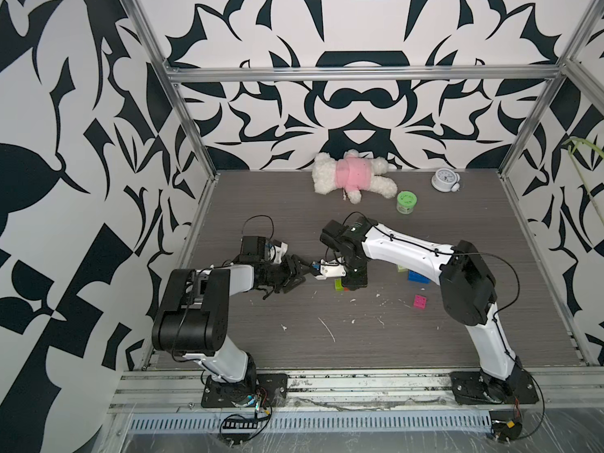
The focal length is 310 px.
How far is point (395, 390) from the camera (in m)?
0.766
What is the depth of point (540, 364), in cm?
79.4
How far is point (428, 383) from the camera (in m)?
0.768
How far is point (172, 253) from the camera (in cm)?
101.6
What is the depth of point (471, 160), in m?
1.246
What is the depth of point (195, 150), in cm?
116.2
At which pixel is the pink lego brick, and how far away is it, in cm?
(419, 301), 87.9 cm
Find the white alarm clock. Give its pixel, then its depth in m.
(445, 180), 1.160 m
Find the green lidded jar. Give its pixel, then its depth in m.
(406, 200), 1.079 m
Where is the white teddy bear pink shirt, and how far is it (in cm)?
(351, 174), 109.8 cm
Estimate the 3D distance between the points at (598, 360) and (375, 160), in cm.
89.1
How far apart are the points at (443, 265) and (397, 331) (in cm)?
40.4
